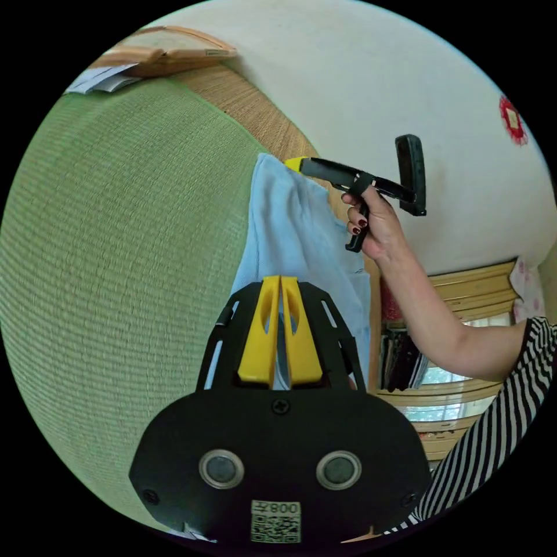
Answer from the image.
Depth to the spot at pixel <237, 416>, please.
1. 4 centimeters
2. 2 centimeters
1
Give me the range from the camera to the spot at pixel <358, 398>.
1. 3 centimeters
2. 5 centimeters
3. 9 centimeters
4. 16 centimeters
2
how far apart the spot at pixel <324, 404> and the spot at pixel <237, 416>
1. 2 centimeters
2. 3 centimeters
2
For the log: distance between the spot at pixel <355, 398> and the spot at pixel <251, 402>?
1. 4 centimeters
2. 7 centimeters
3. 1 centimeter
4. 2 centimeters
1
